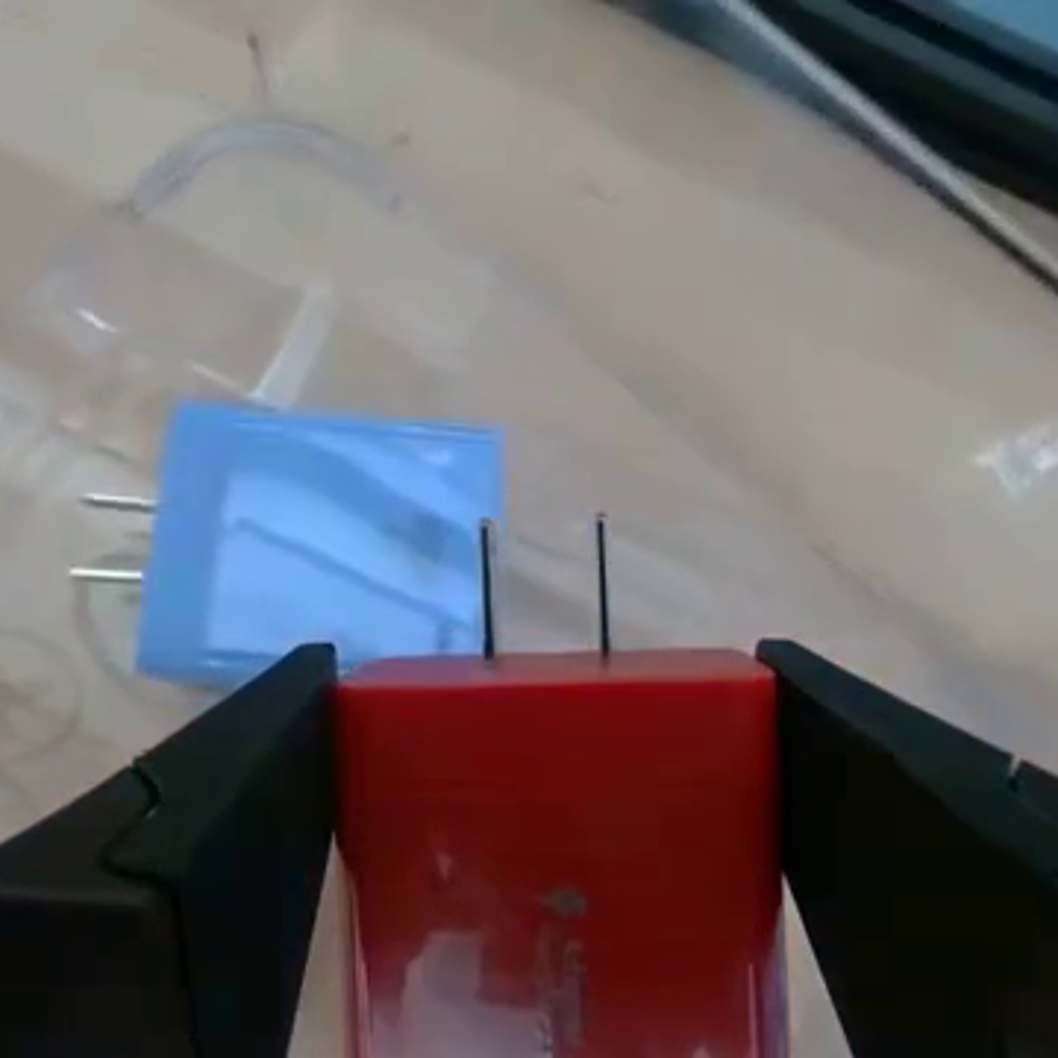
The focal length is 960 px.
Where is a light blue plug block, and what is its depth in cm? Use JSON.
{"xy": [324, 509], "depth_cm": 15.5}
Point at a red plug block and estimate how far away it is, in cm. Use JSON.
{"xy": [559, 777], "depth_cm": 9.2}
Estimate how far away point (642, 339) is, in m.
0.20
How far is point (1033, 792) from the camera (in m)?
0.07
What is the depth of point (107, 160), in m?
0.20
